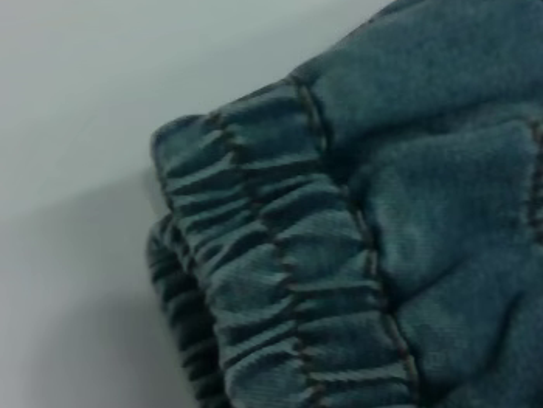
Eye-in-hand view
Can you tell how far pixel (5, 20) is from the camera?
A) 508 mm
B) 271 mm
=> B
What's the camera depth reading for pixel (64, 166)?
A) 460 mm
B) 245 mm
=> B
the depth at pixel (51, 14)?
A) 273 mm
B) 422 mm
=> A
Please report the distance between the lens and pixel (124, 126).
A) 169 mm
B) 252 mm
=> B
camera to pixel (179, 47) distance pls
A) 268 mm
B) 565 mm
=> A
